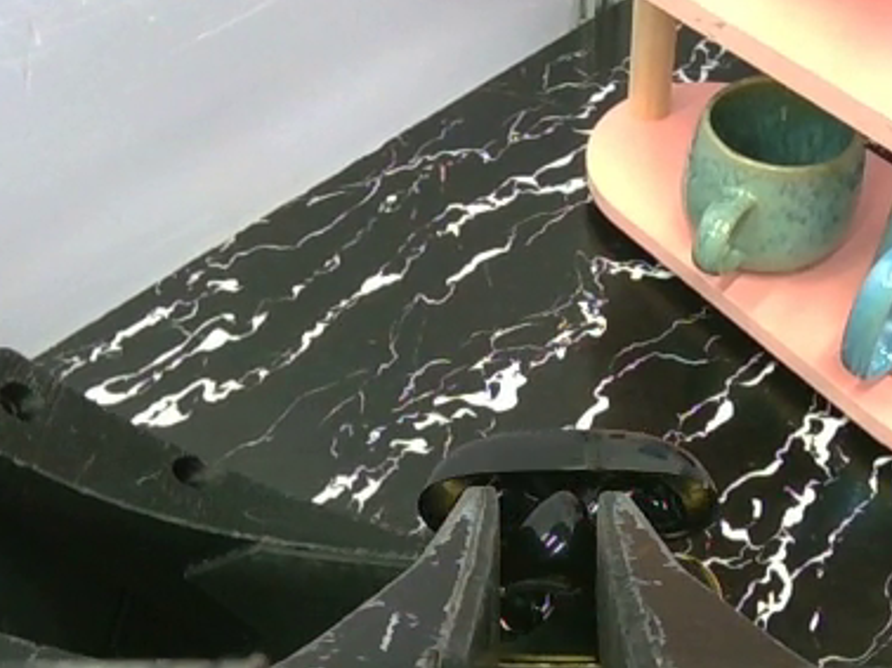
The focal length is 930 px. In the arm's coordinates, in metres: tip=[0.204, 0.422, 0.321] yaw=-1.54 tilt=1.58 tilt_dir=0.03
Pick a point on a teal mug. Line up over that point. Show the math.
Teal mug: at (772, 182)
Spot straight below the gripper: (549, 533)
Offset right in the picture ~ 0.111 m
Offset up in the picture ~ 0.334 m
Picture right, in the arm's axes = (cos(yaw), sin(yaw)) = (cos(-1.54), sin(-1.54)) = (0.031, -1.000)
Picture up, in the arm's axes = (-sin(yaw), cos(yaw)) = (1.000, 0.031)
Move = offset right * picture right + offset up * picture up = 0.111 * (0.031, -1.000) + 0.334 * (1.000, 0.031) = (0.337, -0.101) m
Target = tip + move = (0.204, 0.422) + (0.337, -0.101) = (0.541, 0.321) m
Length of the move = sqrt(0.337**2 + (-0.101)**2) = 0.352 m
Already lined up (within 0.02 m)? 0.352 >= 0.02, so no
